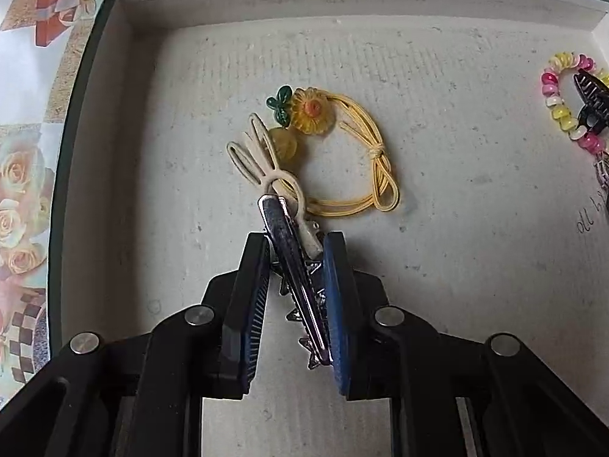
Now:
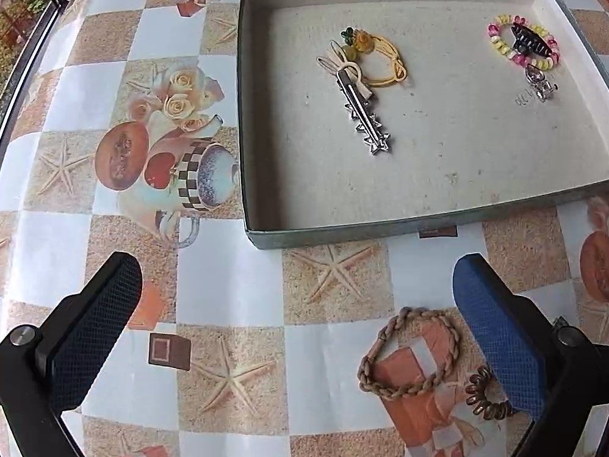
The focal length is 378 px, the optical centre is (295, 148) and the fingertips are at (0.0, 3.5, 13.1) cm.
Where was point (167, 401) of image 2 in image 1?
out of view
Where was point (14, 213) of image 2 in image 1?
out of view
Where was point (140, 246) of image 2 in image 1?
out of view
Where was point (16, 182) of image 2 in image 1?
out of view
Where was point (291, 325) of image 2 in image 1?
out of view
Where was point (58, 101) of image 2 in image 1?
out of view
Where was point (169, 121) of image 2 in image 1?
out of view
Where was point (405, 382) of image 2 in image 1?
out of view
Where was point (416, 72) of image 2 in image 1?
[418, 175]
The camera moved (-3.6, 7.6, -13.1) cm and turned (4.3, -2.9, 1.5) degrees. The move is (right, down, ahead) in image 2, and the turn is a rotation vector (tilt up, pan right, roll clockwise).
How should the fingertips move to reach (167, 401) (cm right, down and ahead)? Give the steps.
Match in image 1: out of view, so can't triangulate
Estimated depth ~ 16.9 cm
Right of the camera ~ -7.2 cm
Down from the camera ~ 14.3 cm
Offset = (right, down, depth) - fingertips = (-7.2, 14.3, 16.9) - (0.0, 3.5, 13.1) = (-7.2, 10.8, 3.8) cm
Would the fingertips close on that exact spot? no
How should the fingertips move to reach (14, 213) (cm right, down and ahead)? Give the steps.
Match in image 1: out of view, so can't triangulate
Estimated depth ~ 21.8 cm
Right of the camera ~ -20.7 cm
Down from the camera ~ 4.8 cm
Offset = (right, down, depth) - fingertips = (-20.7, 4.8, 21.8) - (0.0, 3.5, 13.1) = (-20.7, 1.3, 8.7) cm
Would the fingertips close on that exact spot? no
